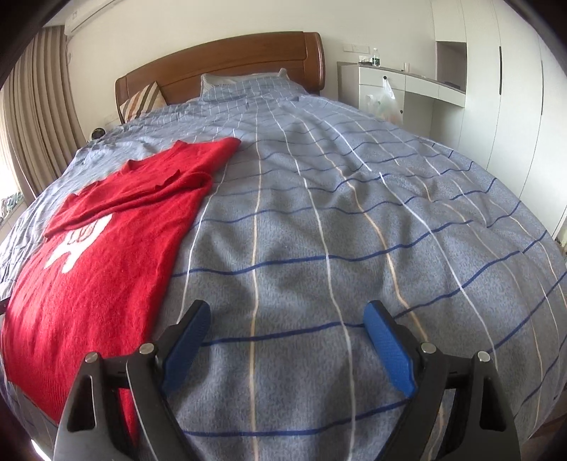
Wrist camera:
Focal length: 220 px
**Next, the distance between the point at 203,253 and the point at 297,93. Give it in cm. Round it.**
approximately 114 cm

**How far do you reckon the plastic bag seen at 384,95 is from the bedspread seen at 354,231 in cm? Round it.**
approximately 162 cm

**What's the front-to-back distance from the point at 297,93 to the wooden headboard seen at 226,67, relative to the camera in cm? Round it.**
approximately 29 cm

**When you look at this picture and think about how far things are from the camera, which would you say is nearer, the bedspread seen at 354,231 or the plastic bag seen at 384,95?**
the bedspread

**From this vantage point, how far off is the sweater seen at 106,255 in cm? Round it.**
approximately 15 cm

**Tell me which of the point at 203,253 and the point at 186,357 sits nearer to the lens.**
the point at 186,357

**The point at 396,100 — depth in cm? Round it.**
approximately 124 cm

